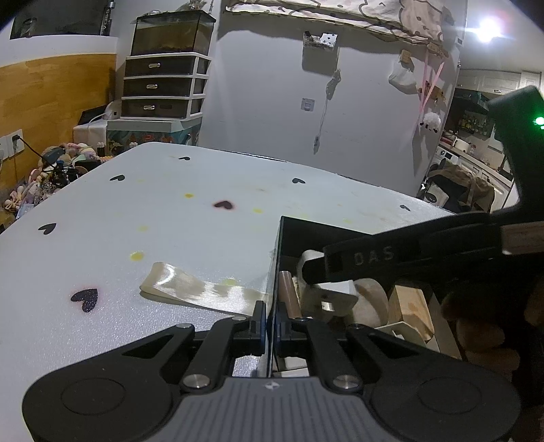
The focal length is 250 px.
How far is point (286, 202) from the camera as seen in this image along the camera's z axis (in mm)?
413

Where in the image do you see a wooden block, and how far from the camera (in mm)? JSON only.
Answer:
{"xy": [411, 309], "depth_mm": 219}

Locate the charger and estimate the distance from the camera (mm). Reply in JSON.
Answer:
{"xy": [326, 292], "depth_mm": 193}

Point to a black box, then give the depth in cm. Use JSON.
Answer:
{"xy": [316, 231], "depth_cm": 23.5}

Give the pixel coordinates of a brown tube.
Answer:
[289,299]

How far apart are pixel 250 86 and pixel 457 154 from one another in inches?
93.24

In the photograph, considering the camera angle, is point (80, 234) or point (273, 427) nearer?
point (273, 427)

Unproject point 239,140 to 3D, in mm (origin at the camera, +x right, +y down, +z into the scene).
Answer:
(-149, -496, 1098)

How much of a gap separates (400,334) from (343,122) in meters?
1.052

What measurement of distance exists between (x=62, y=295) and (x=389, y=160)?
49.10 inches

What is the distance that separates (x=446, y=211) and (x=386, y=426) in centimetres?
73.2

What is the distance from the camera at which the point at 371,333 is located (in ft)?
0.278

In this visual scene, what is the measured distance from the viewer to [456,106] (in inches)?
89.05

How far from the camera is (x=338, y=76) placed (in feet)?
2.892

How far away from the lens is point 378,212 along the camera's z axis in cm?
46.1

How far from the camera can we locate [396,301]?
9.15 inches

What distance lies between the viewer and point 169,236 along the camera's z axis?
0.934 ft

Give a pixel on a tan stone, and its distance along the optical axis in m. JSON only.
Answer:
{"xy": [370, 302], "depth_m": 0.214}

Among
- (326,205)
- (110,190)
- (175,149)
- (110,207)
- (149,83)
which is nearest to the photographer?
(110,207)

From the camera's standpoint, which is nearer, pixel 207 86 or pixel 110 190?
pixel 110 190

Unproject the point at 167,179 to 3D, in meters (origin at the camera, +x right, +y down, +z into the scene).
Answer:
(-0.184, -0.122, 0.410)

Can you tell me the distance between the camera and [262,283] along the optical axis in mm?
254
